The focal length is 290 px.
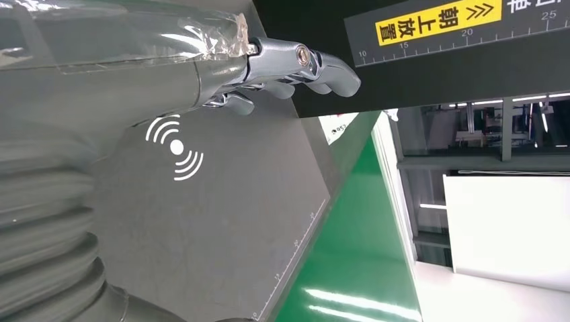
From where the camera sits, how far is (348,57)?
0.28 metres

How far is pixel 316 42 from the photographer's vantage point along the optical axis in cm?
28.8
